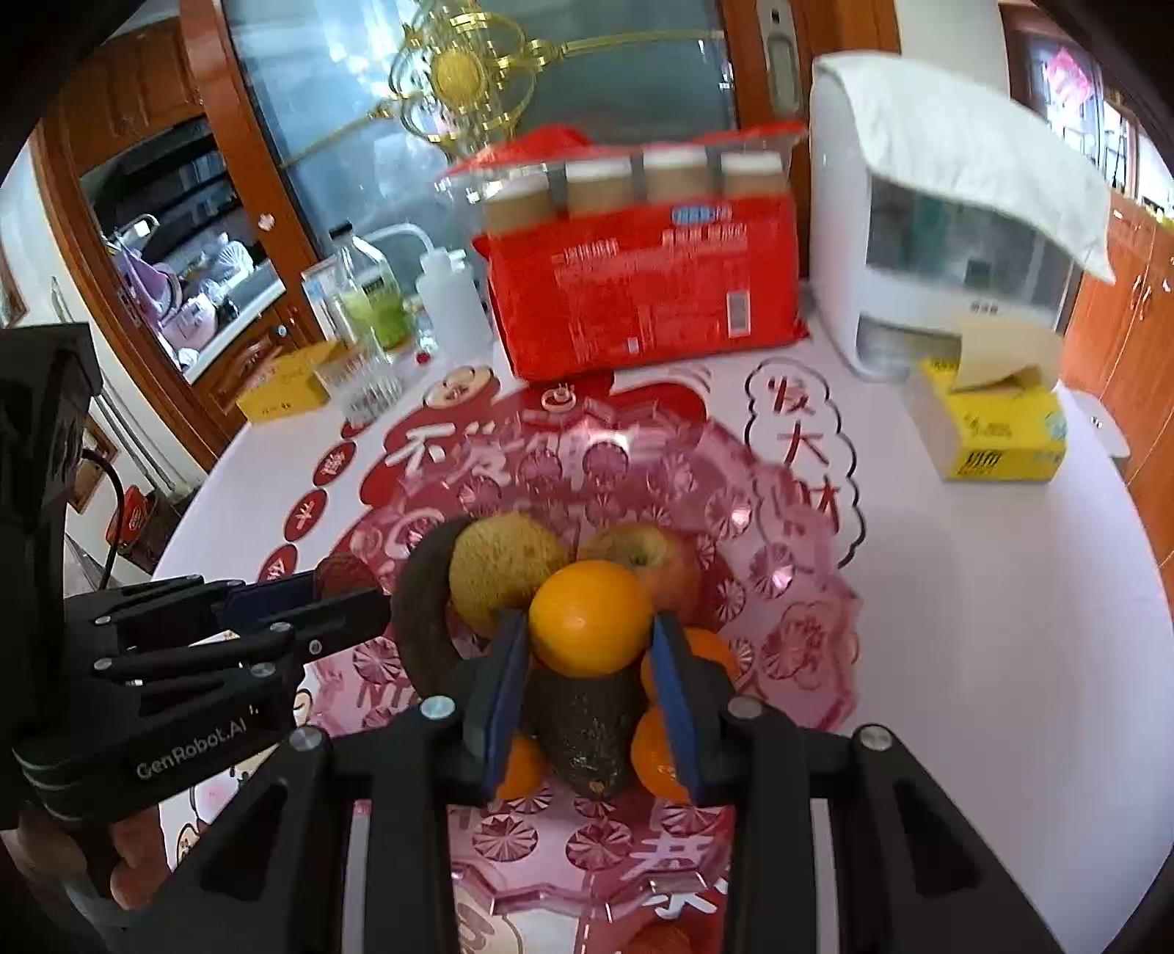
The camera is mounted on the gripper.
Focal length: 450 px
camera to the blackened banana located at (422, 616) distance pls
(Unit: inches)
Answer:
8.7 inches
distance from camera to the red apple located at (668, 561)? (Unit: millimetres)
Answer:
210 millimetres
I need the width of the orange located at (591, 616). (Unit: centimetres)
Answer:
3.2 centimetres
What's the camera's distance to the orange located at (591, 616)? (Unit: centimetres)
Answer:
10.9 centimetres
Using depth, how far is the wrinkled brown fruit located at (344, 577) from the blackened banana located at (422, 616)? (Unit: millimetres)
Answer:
66 millimetres
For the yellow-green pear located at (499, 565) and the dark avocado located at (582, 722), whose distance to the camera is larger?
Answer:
the yellow-green pear
